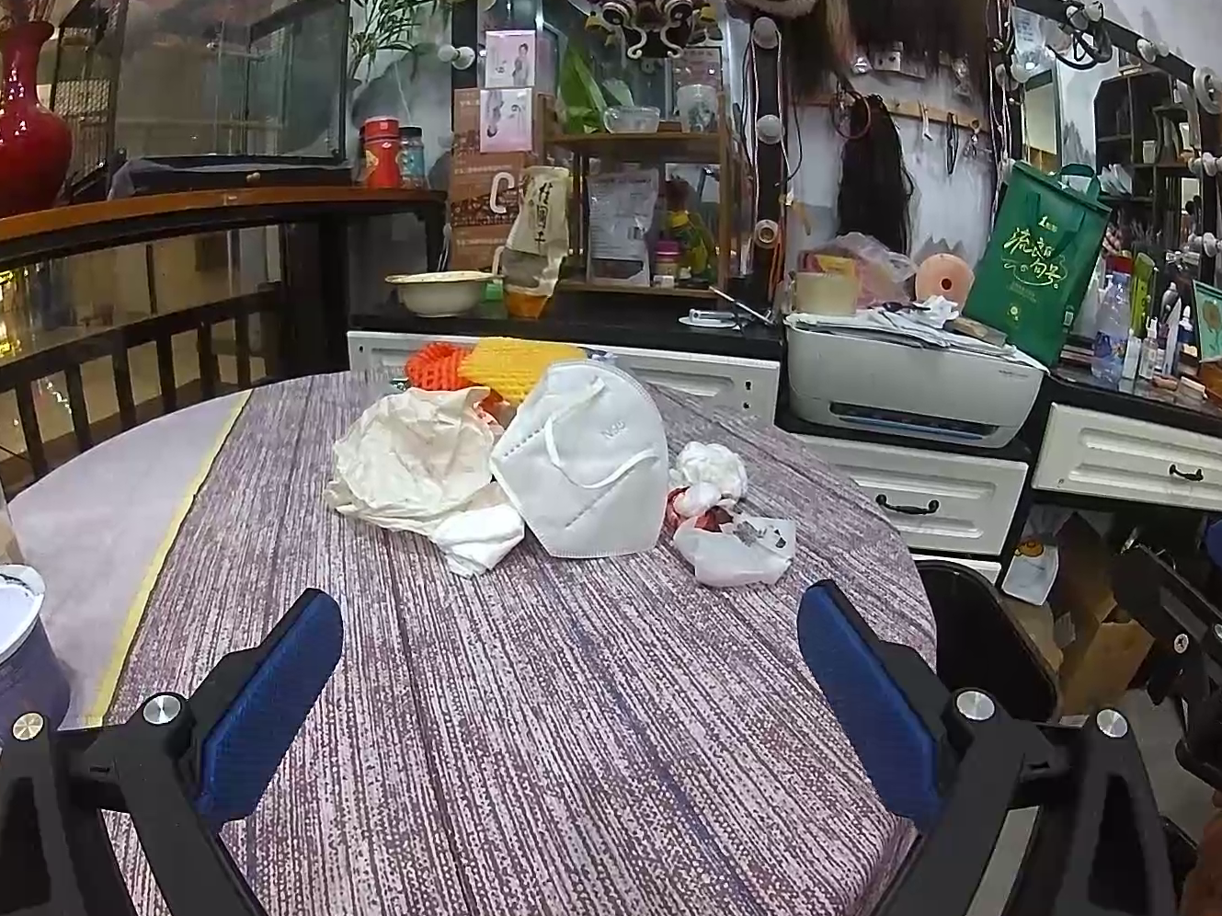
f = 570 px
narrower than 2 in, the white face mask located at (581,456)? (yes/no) no
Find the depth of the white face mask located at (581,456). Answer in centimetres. 32.4 cm
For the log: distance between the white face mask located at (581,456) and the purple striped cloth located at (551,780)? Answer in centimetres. 18.2 cm
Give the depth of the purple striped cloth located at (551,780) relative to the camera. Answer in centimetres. 18.5 cm
